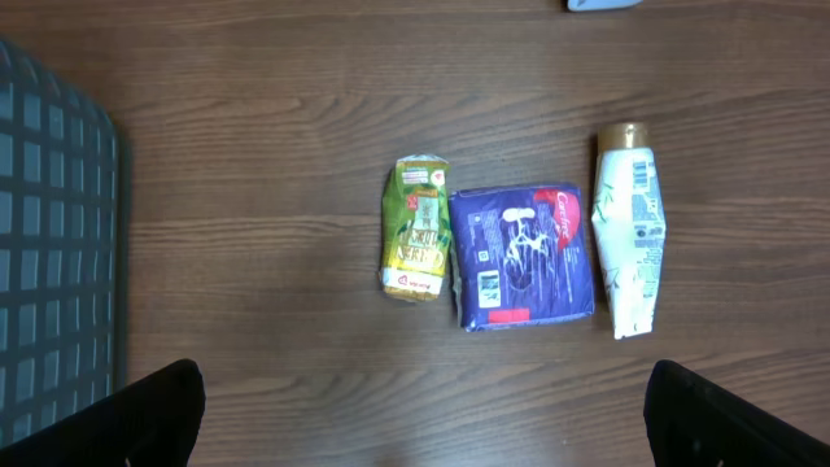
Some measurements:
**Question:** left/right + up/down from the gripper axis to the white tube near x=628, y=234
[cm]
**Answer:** 20.8 centimetres to the right, 10.9 centimetres down

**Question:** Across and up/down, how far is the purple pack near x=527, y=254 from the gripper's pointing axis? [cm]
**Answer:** 9.9 centimetres to the right, 11.0 centimetres down

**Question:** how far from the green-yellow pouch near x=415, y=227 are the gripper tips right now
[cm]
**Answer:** 30.7 centimetres

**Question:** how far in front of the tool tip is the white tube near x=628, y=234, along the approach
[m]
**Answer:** 0.301 metres

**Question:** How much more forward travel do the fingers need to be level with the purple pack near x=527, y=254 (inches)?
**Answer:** 10.3 inches

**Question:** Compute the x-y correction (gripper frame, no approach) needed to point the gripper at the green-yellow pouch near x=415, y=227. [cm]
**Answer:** 0.1 centimetres to the left, 9.8 centimetres down

